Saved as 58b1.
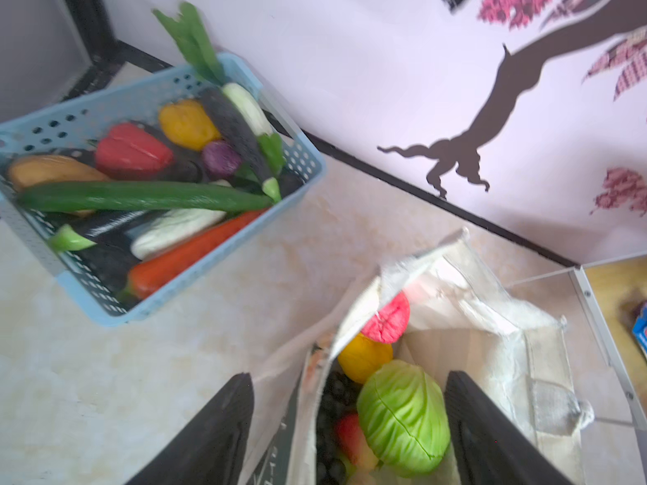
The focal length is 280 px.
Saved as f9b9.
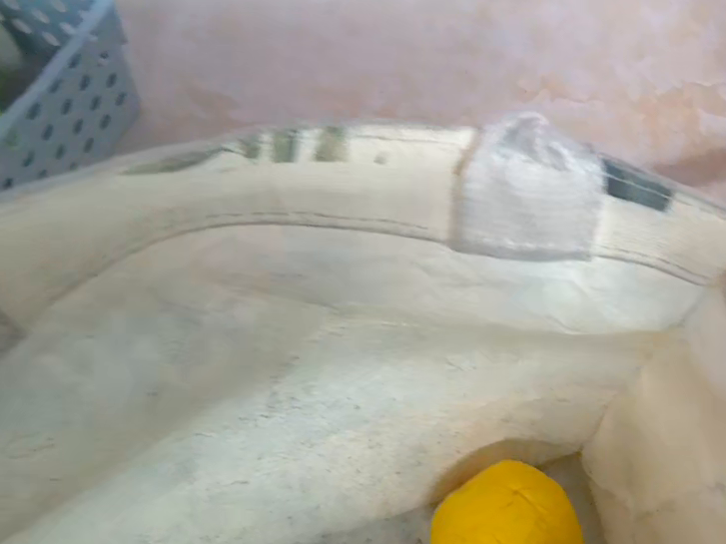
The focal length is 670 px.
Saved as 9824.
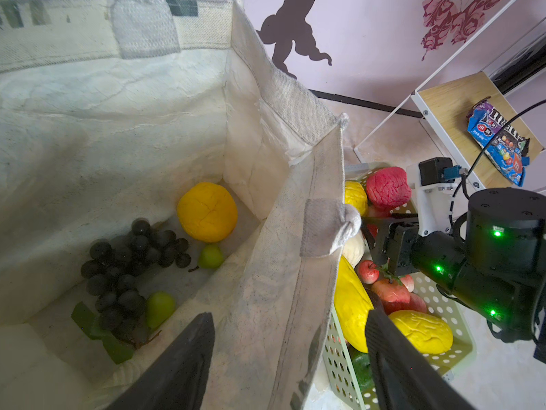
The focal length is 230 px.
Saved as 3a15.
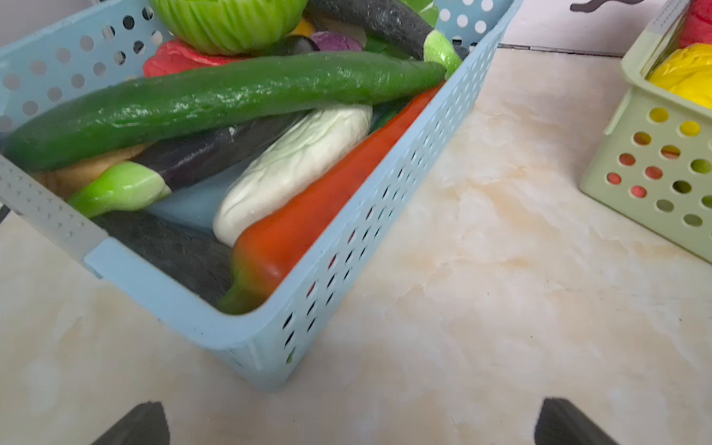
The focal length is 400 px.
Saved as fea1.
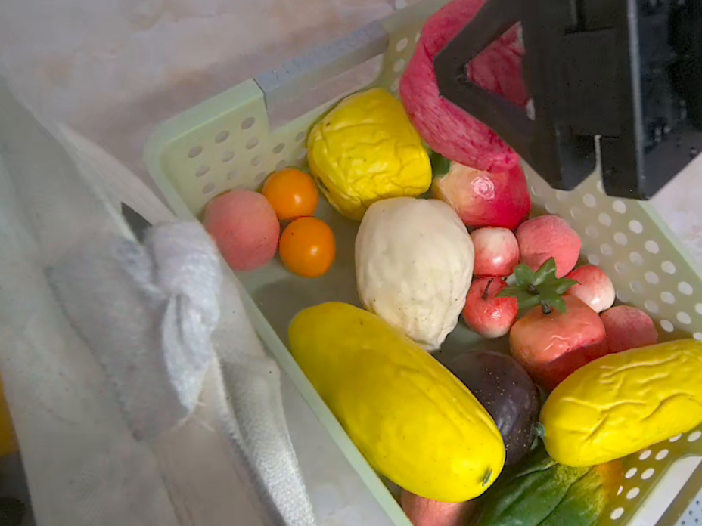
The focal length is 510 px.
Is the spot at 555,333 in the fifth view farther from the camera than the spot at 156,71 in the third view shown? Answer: Yes.
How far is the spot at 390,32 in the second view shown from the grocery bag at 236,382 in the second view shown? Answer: 30.1cm.
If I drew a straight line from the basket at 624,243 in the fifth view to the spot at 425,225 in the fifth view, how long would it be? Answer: 12.8cm.
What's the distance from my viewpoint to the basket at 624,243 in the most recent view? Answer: 28.6cm.
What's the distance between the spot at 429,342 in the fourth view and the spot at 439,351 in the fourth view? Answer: 0.6cm.
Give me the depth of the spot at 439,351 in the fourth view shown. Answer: 20.1cm.
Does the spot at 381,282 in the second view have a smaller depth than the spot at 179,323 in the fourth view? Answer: No.
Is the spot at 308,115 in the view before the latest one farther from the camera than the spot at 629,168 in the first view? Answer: No.
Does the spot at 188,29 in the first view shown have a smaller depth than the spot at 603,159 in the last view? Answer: No.
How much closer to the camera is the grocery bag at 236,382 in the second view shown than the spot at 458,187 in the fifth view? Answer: 6.4cm.
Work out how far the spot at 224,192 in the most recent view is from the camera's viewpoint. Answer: 30.7cm.
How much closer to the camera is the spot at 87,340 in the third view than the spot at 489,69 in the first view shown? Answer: 9.5cm.
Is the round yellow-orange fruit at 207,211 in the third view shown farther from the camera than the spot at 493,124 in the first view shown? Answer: No.
